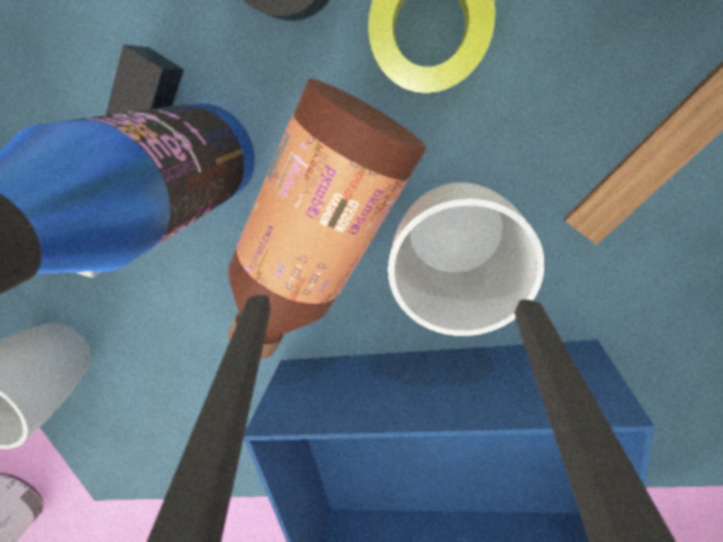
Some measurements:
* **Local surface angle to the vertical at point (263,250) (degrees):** 64
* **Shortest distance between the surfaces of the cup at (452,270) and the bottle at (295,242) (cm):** 0.7
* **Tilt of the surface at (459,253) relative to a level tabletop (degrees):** 0
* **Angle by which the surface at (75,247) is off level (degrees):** 65
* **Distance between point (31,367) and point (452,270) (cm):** 27.1
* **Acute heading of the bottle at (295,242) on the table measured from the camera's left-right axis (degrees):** 61
